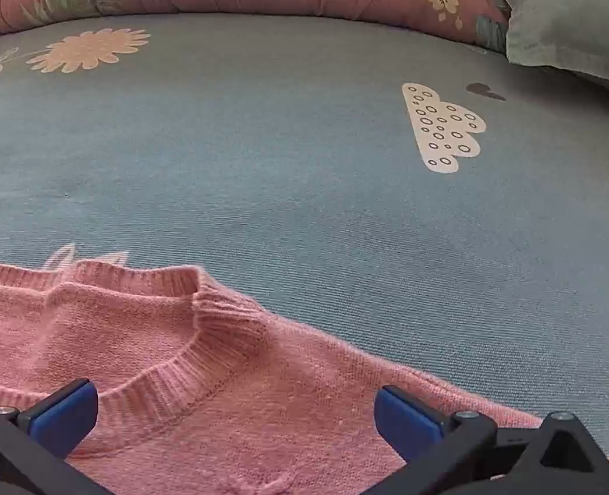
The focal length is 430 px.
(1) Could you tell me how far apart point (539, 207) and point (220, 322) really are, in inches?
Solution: Best guess: 8.9 in.
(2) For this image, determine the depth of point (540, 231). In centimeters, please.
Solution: It's about 25.0 cm away.
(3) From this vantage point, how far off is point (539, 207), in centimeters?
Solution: That's 26.7 cm.
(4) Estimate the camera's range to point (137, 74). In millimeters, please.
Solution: It's about 372 mm away.
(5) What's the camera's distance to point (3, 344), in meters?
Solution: Depth: 0.166 m.
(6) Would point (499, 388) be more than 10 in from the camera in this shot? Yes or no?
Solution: No.
